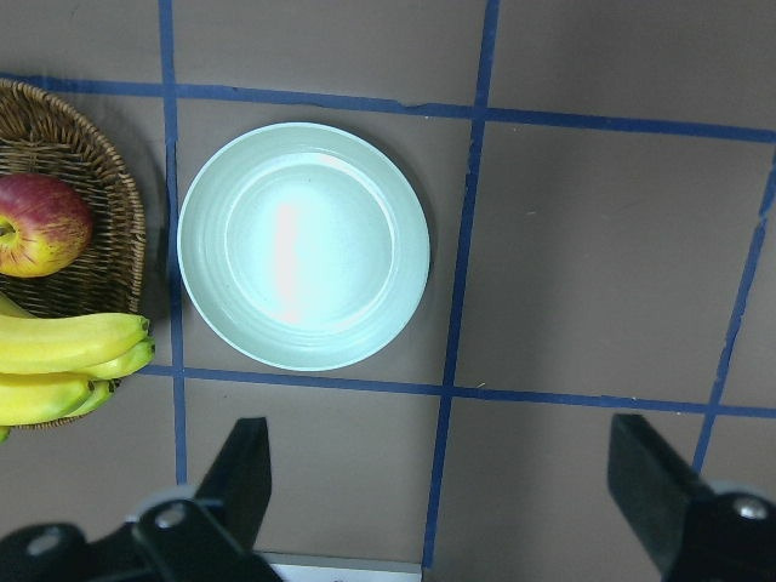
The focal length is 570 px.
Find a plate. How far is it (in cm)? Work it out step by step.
Location: (303, 230)
Endpoints: (177, 246), (428, 246)
Size in the image = 428 - 177 = 251 px
Physical size ≈ 19.6 cm
Depth = focal length * physical size / size in the image = 570 * 19.6 / 251 = 44.5 cm
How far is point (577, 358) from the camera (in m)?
0.493
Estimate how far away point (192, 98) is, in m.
0.435
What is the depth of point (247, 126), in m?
0.440
